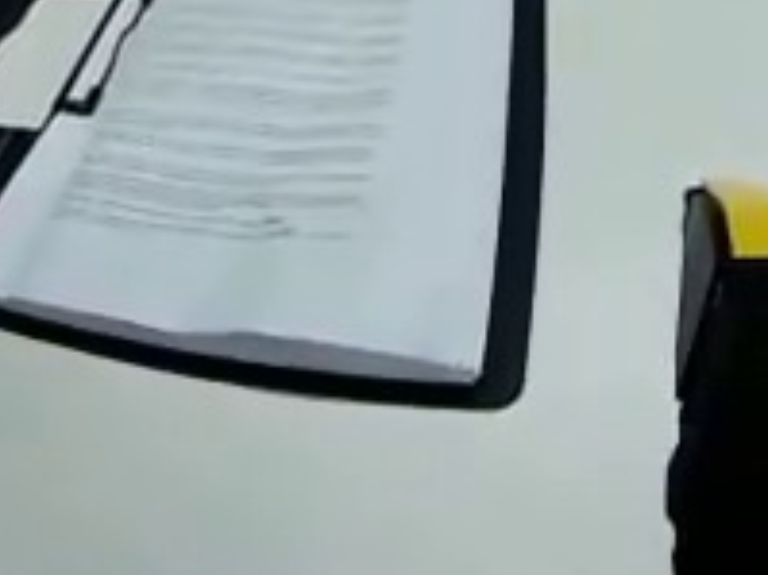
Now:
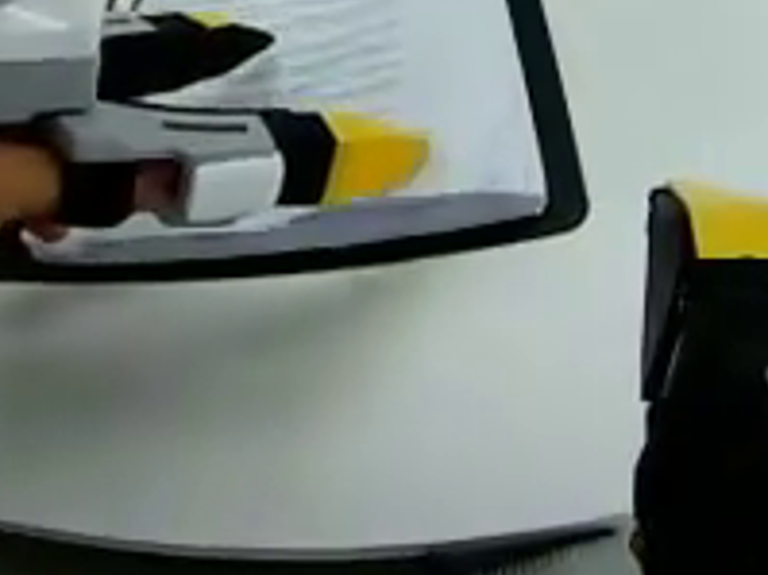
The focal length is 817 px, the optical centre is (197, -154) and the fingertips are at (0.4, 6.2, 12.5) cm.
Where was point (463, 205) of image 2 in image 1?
[395, 358]
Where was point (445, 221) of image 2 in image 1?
[375, 368]
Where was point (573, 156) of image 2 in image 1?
[522, 328]
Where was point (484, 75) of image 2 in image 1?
[453, 214]
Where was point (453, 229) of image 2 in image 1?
[383, 377]
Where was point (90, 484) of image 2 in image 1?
[15, 539]
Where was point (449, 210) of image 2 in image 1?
[380, 359]
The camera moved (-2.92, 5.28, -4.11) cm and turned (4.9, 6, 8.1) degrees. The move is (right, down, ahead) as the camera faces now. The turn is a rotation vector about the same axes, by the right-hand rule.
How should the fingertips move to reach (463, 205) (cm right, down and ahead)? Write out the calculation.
In image 1: (395, 358)
Lens distortion: too large to triangulate
Depth: about 26.3 cm
Right of the camera: about 9.6 cm
Down from the camera: about 12.9 cm
From the fingertips = (right, down, depth) - fingertips = (9.6, 12.9, 26.3) - (0.4, 6.2, 12.5) = (9.2, 6.7, 13.8) cm
If I closed now, would that point be between the fingertips? no
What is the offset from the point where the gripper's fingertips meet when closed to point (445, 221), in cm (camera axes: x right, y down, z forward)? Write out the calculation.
In image 1: (375, 368)
Lens distortion: too large to triangulate
Depth: about 26.5 cm
Right of the camera: about 9.0 cm
Down from the camera: about 13.6 cm
From the fingertips = (right, down, depth) - fingertips = (9.0, 13.6, 26.5) - (0.4, 6.2, 12.5) = (8.6, 7.4, 14.0) cm
If I closed now, would that point be between the fingertips? no
